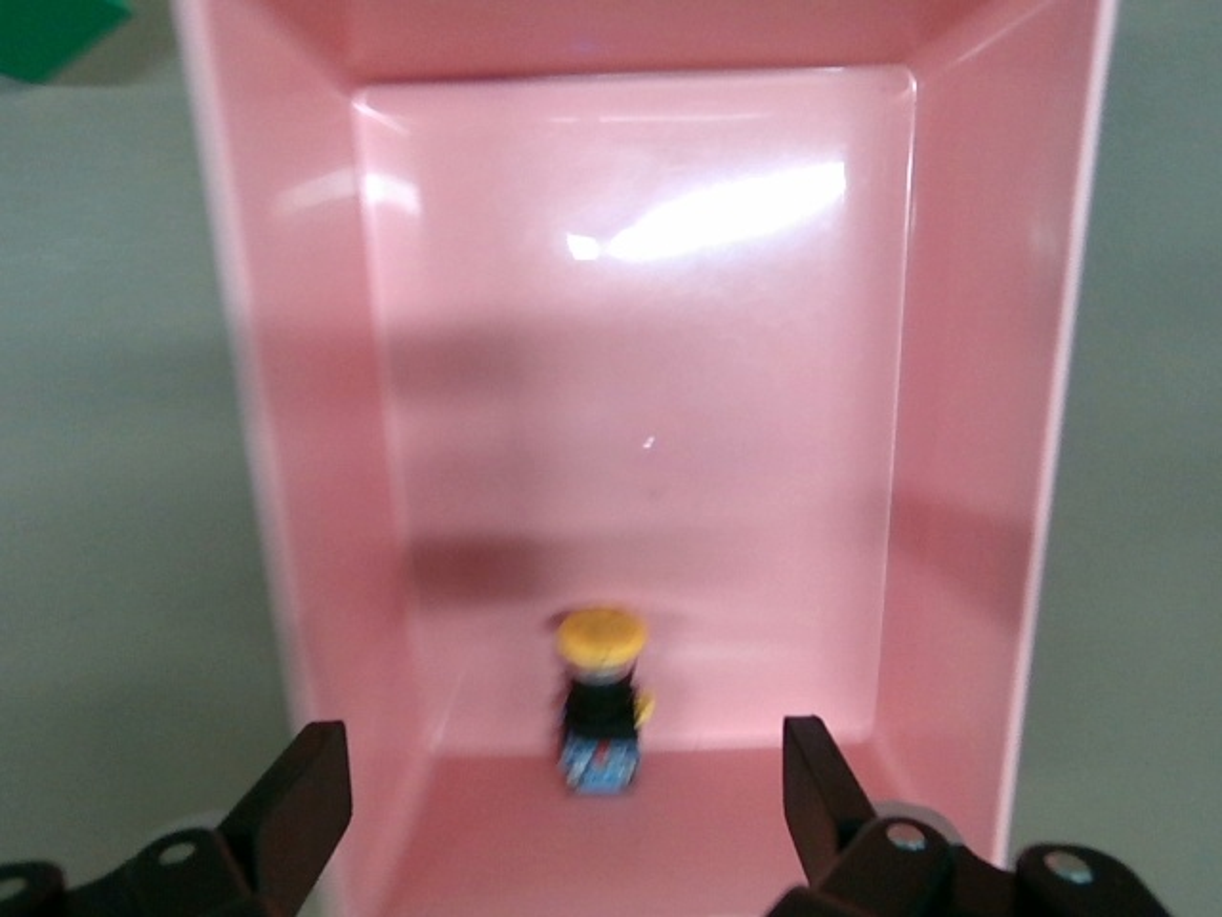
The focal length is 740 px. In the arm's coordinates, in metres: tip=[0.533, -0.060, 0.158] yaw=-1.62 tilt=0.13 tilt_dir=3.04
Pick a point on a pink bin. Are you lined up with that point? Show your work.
Pink bin: at (663, 306)
Spot straight below the gripper: (588, 508)
Gap right in the image ≈ 0.032 m
Gap up in the image ≈ 0.086 m
Image right, in the arm's axes = (cos(yaw), sin(yaw)) = (cos(-1.62), sin(-1.62)) = (-0.049, -0.999)
Image up, in the arm's axes = (-sin(yaw), cos(yaw)) = (0.999, -0.049)
Move = gap right * image right + gap up * image up = 0.032 * (-0.049, -0.999) + 0.086 * (0.999, -0.049) = (0.084, -0.036) m
New position = tip + move = (0.533, -0.060) + (0.084, -0.036) = (0.617, -0.096) m
Length of the move = sqrt(0.084^2 + (-0.036)^2) = 0.091 m
Lined up (within 0.02 m)? 0.091 >= 0.02, so no
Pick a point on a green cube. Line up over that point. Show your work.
Green cube: at (44, 33)
Spot straight below the gripper: (588, 508)
Gap right in the image ≈ -0.188 m
Gap up in the image ≈ 0.184 m
Image right, in the arm's axes = (cos(yaw), sin(yaw)) = (cos(-1.62), sin(-1.62)) = (-0.049, -0.999)
Image up, in the arm's axes = (-sin(yaw), cos(yaw)) = (0.999, -0.049)
Move = gap right * image right + gap up * image up = -0.188 * (-0.049, -0.999) + 0.184 * (0.999, -0.049) = (0.193, 0.179) m
New position = tip + move = (0.533, -0.060) + (0.193, 0.179) = (0.726, 0.119) m
Length of the move = sqrt(0.193^2 + 0.179^2) = 0.263 m
Lined up before the move (within 0.02 m)? 0.263 >= 0.02, so no
